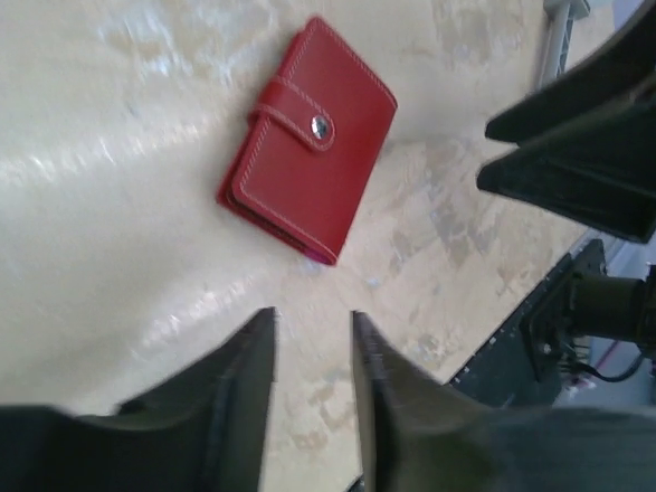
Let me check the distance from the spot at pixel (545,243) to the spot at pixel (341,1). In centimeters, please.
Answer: 31.2cm.
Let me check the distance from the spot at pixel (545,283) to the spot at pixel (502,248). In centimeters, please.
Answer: 9.4cm.
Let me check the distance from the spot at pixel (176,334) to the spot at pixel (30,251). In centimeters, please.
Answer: 6.5cm.
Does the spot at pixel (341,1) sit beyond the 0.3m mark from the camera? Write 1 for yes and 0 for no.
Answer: 0
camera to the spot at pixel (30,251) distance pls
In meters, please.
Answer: 0.157m.
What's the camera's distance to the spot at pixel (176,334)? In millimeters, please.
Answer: 192mm.
